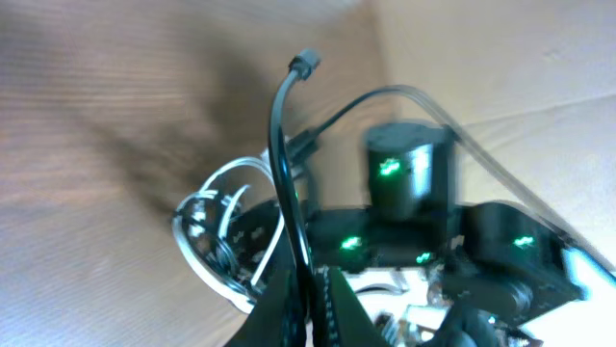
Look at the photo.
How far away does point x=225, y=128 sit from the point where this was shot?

15.0 in.

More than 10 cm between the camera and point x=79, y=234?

Yes.

